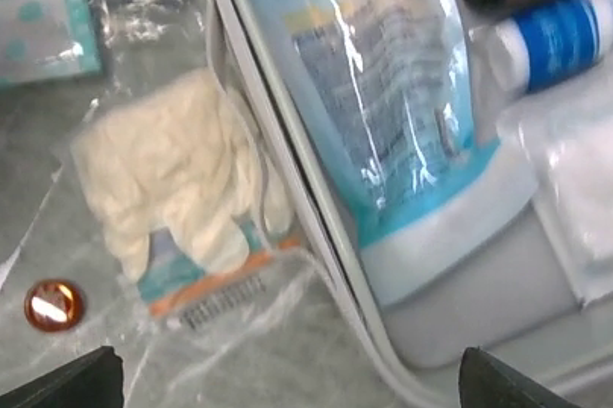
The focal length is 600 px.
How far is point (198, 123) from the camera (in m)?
0.282
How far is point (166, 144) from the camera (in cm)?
28.1
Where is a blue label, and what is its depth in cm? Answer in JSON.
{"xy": [559, 32], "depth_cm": 25.7}
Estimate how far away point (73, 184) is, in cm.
29.1
